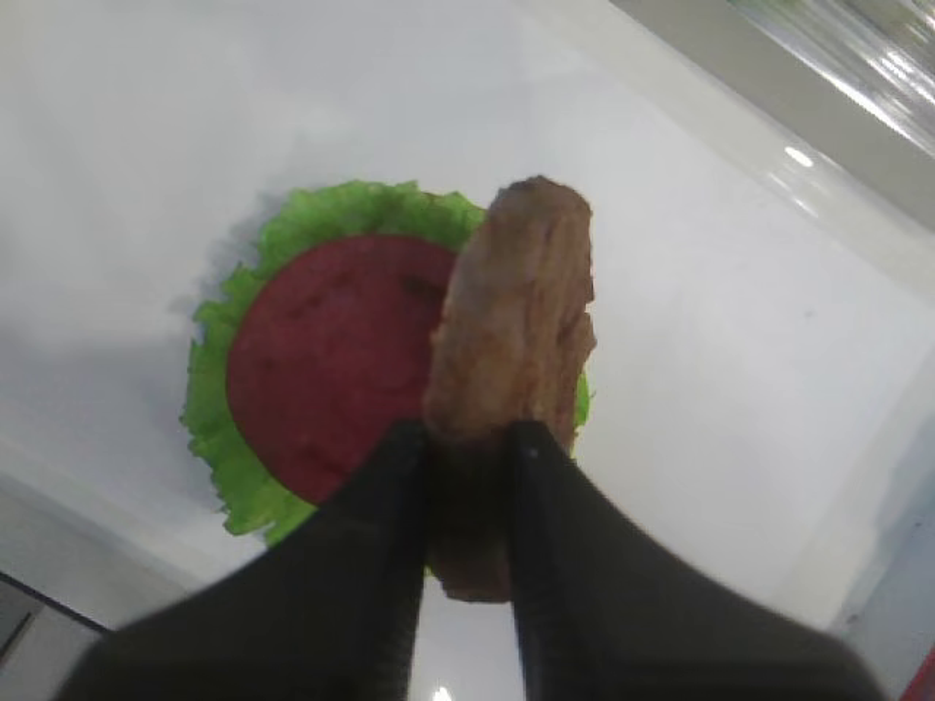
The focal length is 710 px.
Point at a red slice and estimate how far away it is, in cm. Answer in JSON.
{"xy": [329, 357], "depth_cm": 20.8}
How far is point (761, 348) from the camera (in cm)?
24.8
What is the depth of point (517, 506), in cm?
10.3
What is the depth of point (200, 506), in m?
0.229
